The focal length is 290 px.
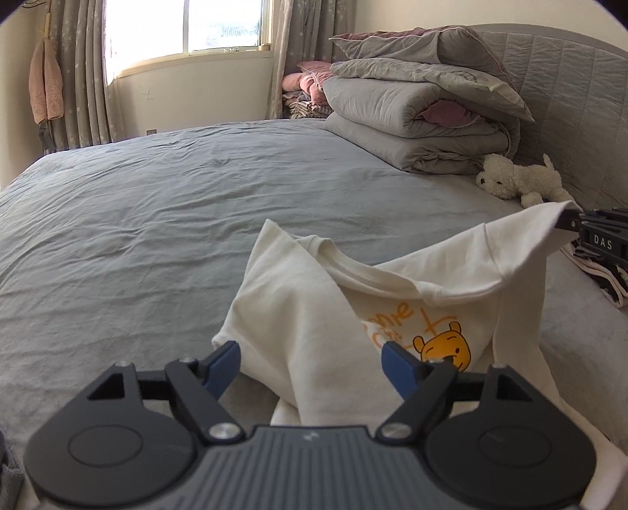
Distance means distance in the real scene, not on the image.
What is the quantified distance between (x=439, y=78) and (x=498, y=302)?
665 millimetres

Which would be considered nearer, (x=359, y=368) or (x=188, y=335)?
(x=359, y=368)

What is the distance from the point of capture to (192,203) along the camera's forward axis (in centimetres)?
48.6

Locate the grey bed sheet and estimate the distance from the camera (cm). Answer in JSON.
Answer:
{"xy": [157, 219], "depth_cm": 43.4}

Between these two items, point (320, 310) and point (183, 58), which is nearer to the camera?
point (320, 310)

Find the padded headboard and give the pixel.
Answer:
[569, 97]

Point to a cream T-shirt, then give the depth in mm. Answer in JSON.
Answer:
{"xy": [298, 314], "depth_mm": 193}

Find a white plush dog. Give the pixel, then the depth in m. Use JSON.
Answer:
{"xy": [518, 180], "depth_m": 0.552}

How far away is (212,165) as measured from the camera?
66.1cm

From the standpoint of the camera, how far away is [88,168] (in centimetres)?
75.7

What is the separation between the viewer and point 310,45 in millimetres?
1754

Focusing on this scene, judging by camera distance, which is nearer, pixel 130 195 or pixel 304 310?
pixel 304 310

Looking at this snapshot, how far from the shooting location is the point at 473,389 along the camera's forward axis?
8.3 centimetres

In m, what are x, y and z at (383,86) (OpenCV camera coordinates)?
(0.218, -0.563, 0.722)

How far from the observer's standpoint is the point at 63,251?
0.354m

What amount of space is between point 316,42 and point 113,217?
221.9 centimetres

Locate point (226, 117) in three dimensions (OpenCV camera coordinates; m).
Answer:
(-0.663, -1.267, 2.034)

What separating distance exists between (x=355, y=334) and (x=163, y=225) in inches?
14.42

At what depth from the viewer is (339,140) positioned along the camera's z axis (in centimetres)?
93.2

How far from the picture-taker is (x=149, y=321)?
262 mm

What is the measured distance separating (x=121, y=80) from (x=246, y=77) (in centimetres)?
103.0
